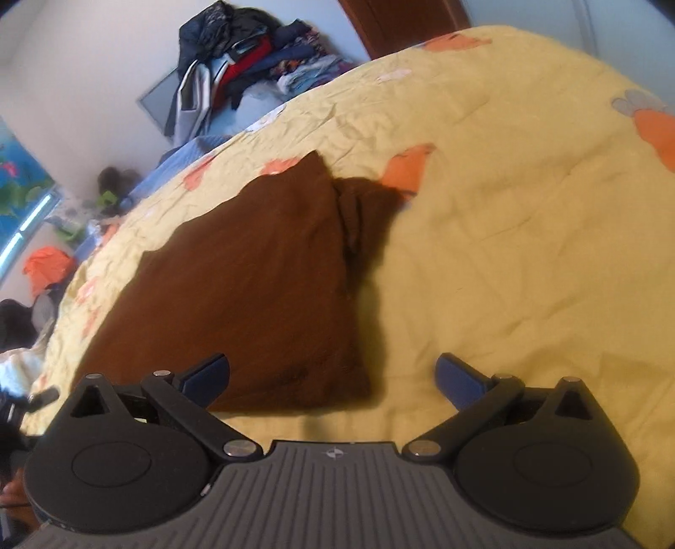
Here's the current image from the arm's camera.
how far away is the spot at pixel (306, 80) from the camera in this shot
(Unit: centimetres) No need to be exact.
166 centimetres

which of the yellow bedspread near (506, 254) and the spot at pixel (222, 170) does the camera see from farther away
the spot at pixel (222, 170)

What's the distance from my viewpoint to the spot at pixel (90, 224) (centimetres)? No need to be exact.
81 centimetres

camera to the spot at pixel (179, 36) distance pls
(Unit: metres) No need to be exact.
1.44 metres

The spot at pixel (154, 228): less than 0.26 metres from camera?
no

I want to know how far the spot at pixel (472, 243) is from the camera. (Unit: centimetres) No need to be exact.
17 centimetres

